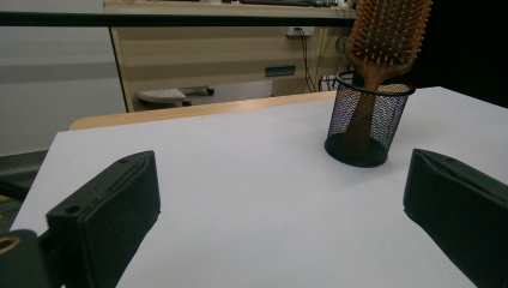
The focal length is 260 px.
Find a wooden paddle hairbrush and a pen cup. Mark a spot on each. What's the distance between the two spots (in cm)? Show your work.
Wooden paddle hairbrush: pixel (388, 27), depth ≈ 31.2 cm
Pen cup: pixel (358, 150), depth ≈ 31.6 cm
Gap in the image plane ≈ 15.3 cm
Depth gap = 31.6 − 31.2 = 0.4 cm
Total distance = √(gap in the image plane² + depth gap²) = √(15.3² + 0.4²) = 15.3 cm
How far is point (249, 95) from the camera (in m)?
2.245
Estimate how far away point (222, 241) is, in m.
0.217
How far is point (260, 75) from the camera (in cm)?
161.1
